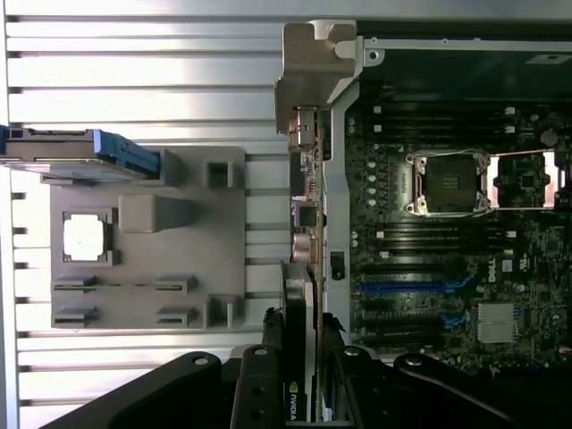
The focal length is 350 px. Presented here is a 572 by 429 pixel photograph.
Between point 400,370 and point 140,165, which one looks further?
point 140,165

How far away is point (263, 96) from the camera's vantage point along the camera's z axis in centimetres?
40.4

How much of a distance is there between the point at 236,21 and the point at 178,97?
0.11 metres

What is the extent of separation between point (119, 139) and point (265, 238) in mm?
197

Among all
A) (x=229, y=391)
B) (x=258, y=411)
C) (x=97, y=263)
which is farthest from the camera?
(x=97, y=263)

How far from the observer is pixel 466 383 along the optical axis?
8.9 cm

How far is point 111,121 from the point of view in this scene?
401 mm

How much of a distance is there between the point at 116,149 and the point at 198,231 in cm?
16.2

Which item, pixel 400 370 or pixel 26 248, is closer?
pixel 400 370

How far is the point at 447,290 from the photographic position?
0.39m

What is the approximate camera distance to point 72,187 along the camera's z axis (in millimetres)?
390

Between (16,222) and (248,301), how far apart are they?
282mm

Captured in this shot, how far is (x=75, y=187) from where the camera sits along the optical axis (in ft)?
1.28

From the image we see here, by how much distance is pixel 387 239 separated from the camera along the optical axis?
0.39 metres

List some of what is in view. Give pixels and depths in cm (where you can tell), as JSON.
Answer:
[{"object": "gpu", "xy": [305, 232]}, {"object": "silver end bracket", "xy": [314, 77]}, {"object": "motherboard", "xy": [430, 178], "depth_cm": 39.3}]

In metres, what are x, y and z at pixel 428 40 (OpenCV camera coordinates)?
(0.100, -0.124, 0.243)

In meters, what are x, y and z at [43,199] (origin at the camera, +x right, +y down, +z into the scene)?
(-0.279, -0.022, 0.401)

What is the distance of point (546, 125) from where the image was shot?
1.308 feet
